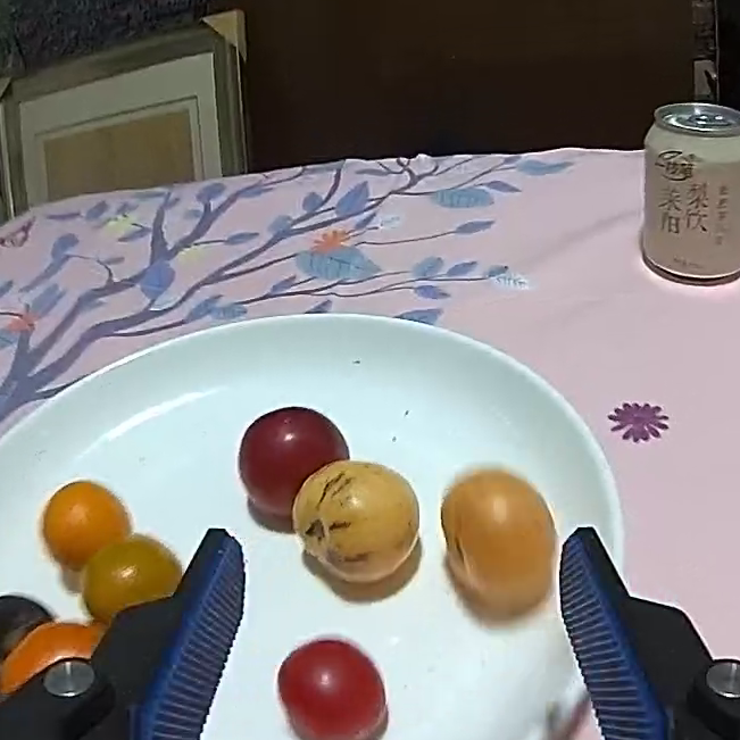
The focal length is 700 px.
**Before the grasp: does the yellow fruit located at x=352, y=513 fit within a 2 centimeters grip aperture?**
no

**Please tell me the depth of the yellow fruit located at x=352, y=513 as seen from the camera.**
approx. 21.3 centimeters

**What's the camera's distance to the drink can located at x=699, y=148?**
approx. 33.0 centimeters

